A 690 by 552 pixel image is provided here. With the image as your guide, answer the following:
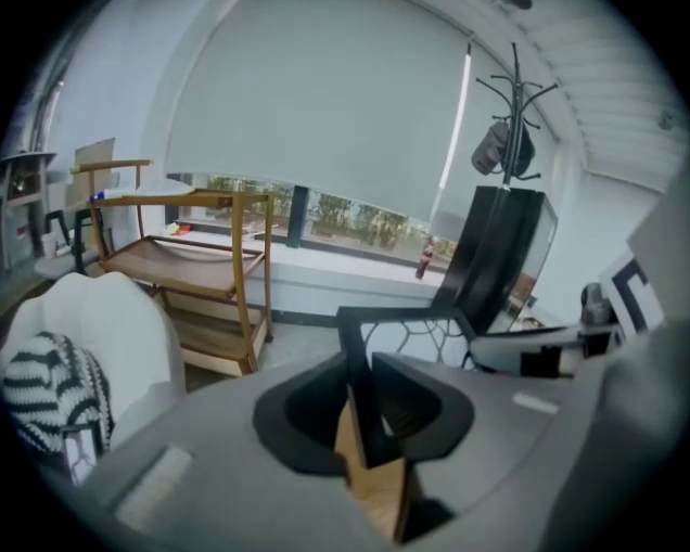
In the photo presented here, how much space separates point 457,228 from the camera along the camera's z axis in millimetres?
986

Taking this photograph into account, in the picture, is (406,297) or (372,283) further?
(406,297)

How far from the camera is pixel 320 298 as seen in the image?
2.740ft

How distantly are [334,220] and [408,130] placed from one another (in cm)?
67.9

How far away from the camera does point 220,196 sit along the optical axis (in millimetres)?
245

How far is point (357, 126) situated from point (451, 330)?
953 millimetres

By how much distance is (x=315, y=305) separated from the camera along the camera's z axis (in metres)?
0.85

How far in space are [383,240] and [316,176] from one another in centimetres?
59.2

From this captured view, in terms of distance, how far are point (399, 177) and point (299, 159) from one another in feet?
1.76

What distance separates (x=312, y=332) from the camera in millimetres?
867

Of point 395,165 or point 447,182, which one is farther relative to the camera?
point 447,182

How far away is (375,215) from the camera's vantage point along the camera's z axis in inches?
39.13

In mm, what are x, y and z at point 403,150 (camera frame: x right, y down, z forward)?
(311, -688, 726)

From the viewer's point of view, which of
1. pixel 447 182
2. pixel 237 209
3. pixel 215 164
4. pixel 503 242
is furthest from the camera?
pixel 447 182

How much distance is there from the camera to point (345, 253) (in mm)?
1030

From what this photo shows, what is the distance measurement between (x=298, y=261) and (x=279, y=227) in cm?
33.2

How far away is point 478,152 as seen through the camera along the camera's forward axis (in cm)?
46.4

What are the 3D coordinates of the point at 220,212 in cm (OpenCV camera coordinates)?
(-77.6, -39.2, 84.6)

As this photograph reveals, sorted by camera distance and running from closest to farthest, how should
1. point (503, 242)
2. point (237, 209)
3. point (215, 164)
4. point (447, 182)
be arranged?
point (237, 209), point (503, 242), point (215, 164), point (447, 182)

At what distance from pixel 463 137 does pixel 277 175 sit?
1164 millimetres

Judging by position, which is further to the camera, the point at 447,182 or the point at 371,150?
the point at 447,182

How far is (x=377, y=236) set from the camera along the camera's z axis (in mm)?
1064

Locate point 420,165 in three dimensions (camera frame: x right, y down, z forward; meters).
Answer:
(0.427, -0.635, 0.773)
